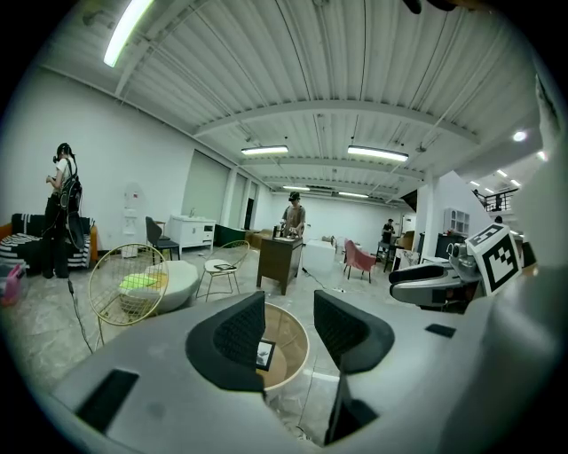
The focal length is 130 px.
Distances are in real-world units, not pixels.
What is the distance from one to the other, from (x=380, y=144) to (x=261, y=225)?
14.916 ft

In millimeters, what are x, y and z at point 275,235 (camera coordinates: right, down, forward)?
(-197, 136, 2163)

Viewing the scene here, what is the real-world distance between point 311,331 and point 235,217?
14.604ft

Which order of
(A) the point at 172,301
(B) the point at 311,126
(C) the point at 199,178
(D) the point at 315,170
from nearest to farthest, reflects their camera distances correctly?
(A) the point at 172,301 < (B) the point at 311,126 < (C) the point at 199,178 < (D) the point at 315,170

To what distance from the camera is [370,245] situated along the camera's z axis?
478.1 centimetres

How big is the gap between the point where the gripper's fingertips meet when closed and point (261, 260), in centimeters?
180.8

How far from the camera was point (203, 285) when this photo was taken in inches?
60.51

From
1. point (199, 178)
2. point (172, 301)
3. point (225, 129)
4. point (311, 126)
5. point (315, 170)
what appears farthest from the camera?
point (315, 170)

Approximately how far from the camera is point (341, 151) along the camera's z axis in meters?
2.73

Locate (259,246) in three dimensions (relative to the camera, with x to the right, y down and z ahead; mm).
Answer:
(-926, 628, 4340)

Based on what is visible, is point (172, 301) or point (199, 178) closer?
point (172, 301)

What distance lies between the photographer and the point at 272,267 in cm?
177.8

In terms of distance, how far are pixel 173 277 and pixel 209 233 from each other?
2.18 m

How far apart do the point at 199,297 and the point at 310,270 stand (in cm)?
225.4

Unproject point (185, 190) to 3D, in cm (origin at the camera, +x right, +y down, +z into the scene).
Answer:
(-247.5, -90.0, 275.0)

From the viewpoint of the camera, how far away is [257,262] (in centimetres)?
298.3

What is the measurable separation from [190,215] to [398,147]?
4.81m

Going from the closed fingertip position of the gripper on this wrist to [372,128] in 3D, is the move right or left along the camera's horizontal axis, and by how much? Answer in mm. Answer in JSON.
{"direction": "right", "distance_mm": 1423}

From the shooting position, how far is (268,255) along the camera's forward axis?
5.893 ft

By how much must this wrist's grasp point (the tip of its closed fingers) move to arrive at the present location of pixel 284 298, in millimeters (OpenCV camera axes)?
(-52, 897, 1551)

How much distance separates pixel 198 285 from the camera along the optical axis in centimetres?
117.7

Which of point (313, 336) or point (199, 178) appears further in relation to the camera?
point (199, 178)

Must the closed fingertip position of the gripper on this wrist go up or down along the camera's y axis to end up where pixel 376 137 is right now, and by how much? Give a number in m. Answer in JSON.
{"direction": "up", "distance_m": 1.704}

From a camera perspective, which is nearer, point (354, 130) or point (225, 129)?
point (354, 130)

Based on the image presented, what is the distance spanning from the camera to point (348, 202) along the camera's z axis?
4.95 m

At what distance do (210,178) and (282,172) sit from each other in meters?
2.32

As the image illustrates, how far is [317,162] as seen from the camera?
3277 mm
